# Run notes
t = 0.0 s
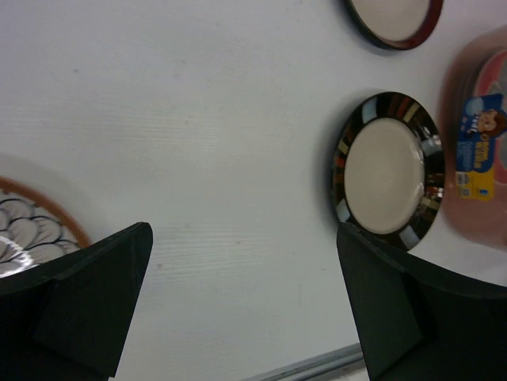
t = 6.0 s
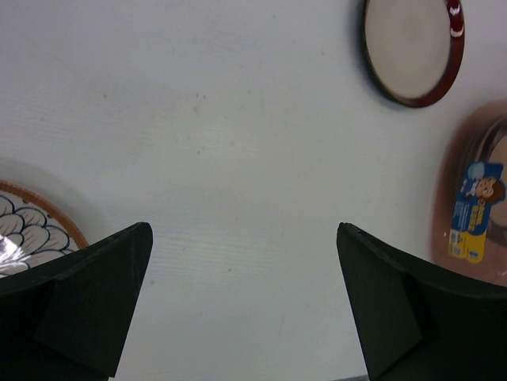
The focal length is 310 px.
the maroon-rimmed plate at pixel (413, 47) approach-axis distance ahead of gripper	14 inches.
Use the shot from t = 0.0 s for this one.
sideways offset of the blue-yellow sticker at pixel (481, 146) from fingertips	Right: 12 inches.
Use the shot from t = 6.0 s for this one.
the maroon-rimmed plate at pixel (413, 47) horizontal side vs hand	Right.
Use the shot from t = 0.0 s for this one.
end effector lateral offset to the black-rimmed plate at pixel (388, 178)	Right: 8 inches.
